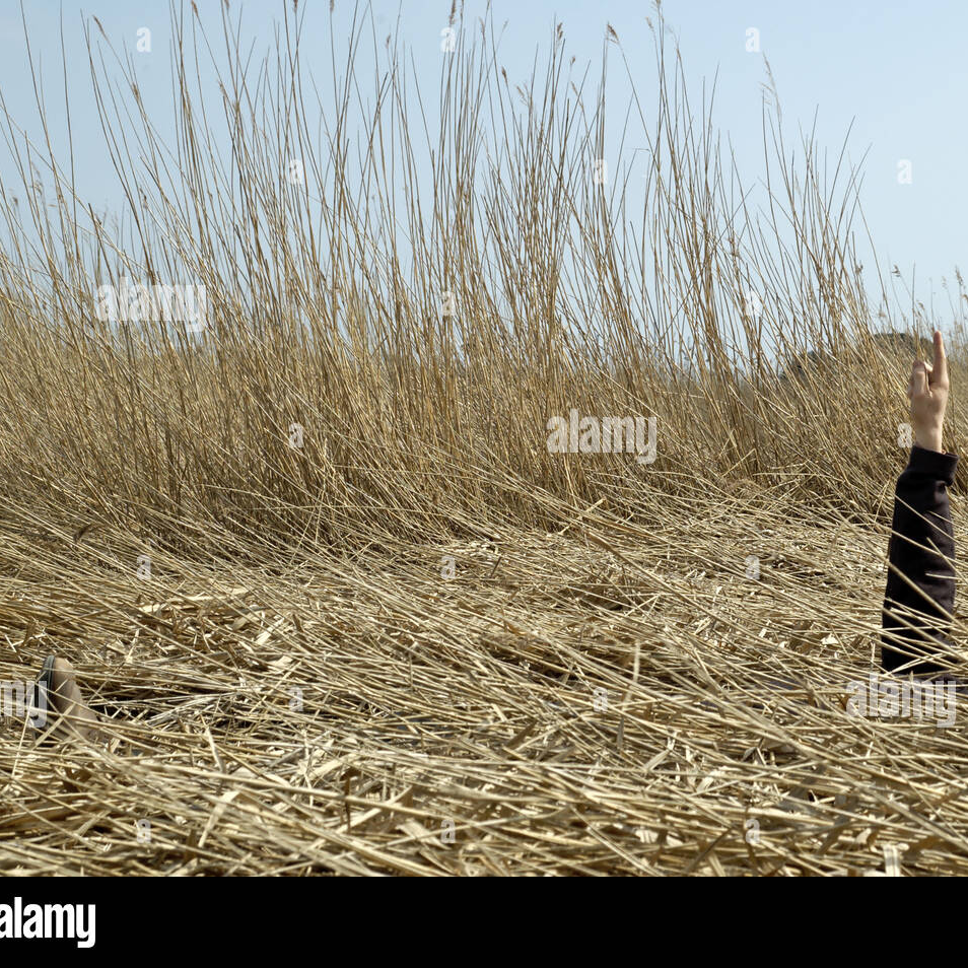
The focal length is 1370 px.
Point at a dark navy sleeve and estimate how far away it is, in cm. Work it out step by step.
Location: (918, 567)
Edge pixels: (910, 670), (929, 452)
Span in the image = sqrt((929 - 910)^2 + (670 - 452)^2) = 219 px
Actual span: about 36.3 cm
Depth = focal length * actual span / span in the image = 1370 * 36.3 / 219 = 227.1 cm
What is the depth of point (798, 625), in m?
2.497
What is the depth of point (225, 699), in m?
2.158
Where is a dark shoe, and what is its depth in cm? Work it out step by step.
Location: (66, 702)
Edge pixels: (46, 659), (90, 742)
Span in the image = sqrt((90 - 46)^2 + (742 - 659)^2) = 94 px
Actual span: about 14.0 cm
Depth = focal length * actual span / span in the image = 1370 * 14.0 / 94 = 204.0 cm
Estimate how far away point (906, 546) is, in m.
2.261
